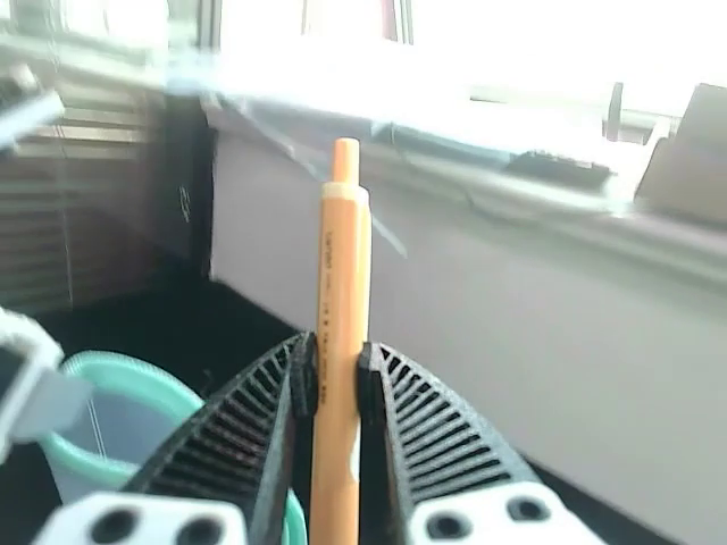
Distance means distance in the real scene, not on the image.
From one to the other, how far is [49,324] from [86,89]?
0.286m

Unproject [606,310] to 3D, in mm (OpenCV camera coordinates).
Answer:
(189, 31, 422)

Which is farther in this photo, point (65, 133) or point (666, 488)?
point (65, 133)

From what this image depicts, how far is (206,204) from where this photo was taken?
74.9 centimetres

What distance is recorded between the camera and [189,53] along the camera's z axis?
57.1 centimetres

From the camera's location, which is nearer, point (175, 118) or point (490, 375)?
point (490, 375)

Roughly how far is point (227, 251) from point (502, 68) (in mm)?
547

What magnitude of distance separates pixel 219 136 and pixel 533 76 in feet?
1.677

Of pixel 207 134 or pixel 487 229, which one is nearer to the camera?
pixel 487 229

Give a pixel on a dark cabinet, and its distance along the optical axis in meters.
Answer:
(181,192), 0.732 meters

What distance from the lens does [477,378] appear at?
20.46 inches

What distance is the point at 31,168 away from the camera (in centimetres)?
59.0

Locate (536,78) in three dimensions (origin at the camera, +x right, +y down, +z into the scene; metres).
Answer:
(0.264, -0.318, 0.842)

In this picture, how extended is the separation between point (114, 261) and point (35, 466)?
32.9cm

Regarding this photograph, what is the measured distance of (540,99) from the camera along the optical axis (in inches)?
33.01

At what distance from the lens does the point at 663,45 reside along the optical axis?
0.728 m

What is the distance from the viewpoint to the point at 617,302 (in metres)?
0.415

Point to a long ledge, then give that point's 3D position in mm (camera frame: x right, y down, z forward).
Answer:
(545, 192), at (137, -65, 415)

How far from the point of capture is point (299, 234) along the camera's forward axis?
64.4 cm
